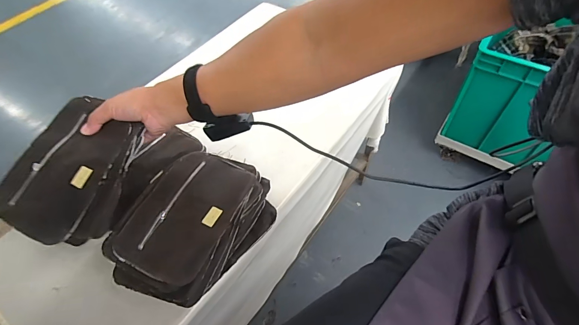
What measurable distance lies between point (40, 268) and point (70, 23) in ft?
6.395

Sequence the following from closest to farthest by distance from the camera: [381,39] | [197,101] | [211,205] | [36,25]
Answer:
[381,39] < [197,101] < [211,205] < [36,25]

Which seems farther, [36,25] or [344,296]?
[36,25]

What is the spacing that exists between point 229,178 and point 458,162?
42.28 inches

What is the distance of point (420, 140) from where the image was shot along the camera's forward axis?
4.380ft

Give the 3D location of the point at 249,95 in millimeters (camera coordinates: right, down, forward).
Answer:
(-47, -79, 378)

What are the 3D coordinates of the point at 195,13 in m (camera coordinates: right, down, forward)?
(-0.582, -0.925, 2.013)

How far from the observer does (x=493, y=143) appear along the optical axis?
1.124m

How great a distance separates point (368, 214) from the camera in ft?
3.797

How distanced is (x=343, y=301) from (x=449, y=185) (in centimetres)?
102.8

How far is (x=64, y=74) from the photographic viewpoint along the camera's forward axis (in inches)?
71.38

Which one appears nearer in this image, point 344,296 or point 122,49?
point 344,296

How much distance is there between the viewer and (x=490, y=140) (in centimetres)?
112.1

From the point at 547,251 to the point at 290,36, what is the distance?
33.8 centimetres

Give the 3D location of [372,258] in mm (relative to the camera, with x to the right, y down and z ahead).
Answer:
(264, 305, 1036)

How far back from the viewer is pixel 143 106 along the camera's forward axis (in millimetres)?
446

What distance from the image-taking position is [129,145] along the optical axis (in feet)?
1.508

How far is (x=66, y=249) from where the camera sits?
0.491 m

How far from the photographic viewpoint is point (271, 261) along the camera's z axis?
0.635 m

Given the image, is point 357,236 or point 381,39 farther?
point 357,236

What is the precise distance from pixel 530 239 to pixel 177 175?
1.480ft

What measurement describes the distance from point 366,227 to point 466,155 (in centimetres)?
46.6

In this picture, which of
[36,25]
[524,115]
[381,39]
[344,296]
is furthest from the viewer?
[36,25]
